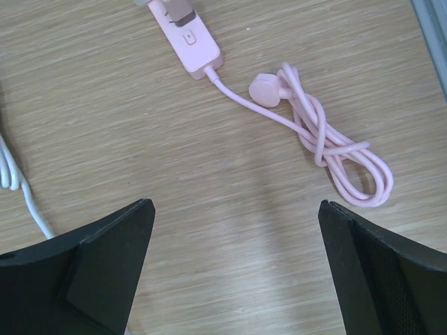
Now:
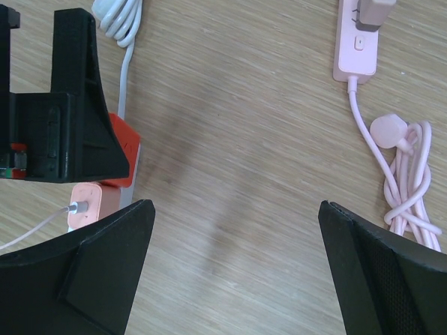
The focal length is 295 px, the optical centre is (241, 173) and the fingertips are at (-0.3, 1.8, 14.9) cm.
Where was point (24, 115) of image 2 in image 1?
out of view
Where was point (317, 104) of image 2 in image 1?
[198, 111]
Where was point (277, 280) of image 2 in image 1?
[272, 280]
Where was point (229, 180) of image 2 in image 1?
[176, 229]
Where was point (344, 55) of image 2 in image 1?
[185, 56]
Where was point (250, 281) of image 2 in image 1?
[251, 297]
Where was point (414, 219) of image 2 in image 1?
[338, 150]
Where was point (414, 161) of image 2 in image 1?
[300, 102]
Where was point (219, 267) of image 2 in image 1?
[219, 305]
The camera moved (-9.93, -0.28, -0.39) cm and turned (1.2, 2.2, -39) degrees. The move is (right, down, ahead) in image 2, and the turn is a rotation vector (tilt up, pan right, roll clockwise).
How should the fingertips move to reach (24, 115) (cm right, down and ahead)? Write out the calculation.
In image 1: out of view, so can't triangulate
Depth ≈ 16.7 cm
Right of the camera ≈ -12.5 cm
Down from the camera ≈ -3.3 cm
From the fingertips = (right, down, depth) - fingertips = (-12.5, -3.3, 16.7) - (-0.3, 1.8, 14.9) = (-12.2, -5.1, 1.8) cm
Between the fingers? no
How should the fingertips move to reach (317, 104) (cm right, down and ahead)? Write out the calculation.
In image 1: (198, 111)
Lens distortion: small
With the camera's turn undone = (198, 111) rotated by (-1.2, -2.2, 39) degrees = (234, 100)
Disparity in x = 234 - 317 = -83 px
Pixels from centre = 234 - 241 = -7 px
Depth = (focal length * move right - pixels from centre * move ahead) / disparity = (295 * (-9.93) - (-7) * (-0.39)) / (-83) = (-2929.35 - 2.73) / (-83) = -2932.08 / (-83) = 35.3 cm
Right of the camera = (x - centre x) * depth / focal length = (317 - 241) * 35.3 / 295 = 9.1 cm
Down from the camera = (y - centre y) * depth / focal length = (104 - 173) * 35.3 / 295 = -8.3 cm
From the fingertips = (right, down, depth) - fingertips = (9.1, -8.3, 35.3) - (-0.3, 1.8, 14.9) = (9.4, -10.1, 20.4) cm
Between the fingers? no
